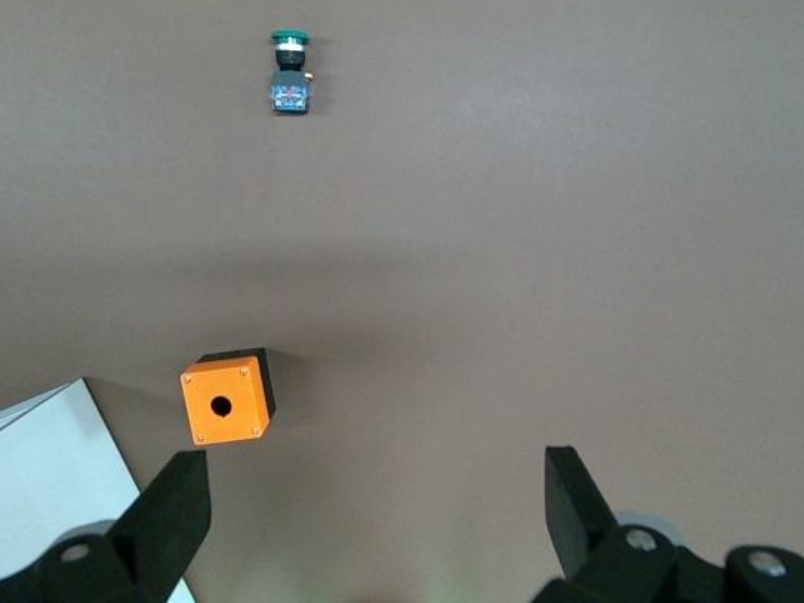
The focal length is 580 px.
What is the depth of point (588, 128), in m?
0.600
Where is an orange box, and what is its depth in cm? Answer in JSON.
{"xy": [228, 394], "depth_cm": 58.3}
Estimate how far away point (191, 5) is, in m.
0.588
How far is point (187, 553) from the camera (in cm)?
13.5
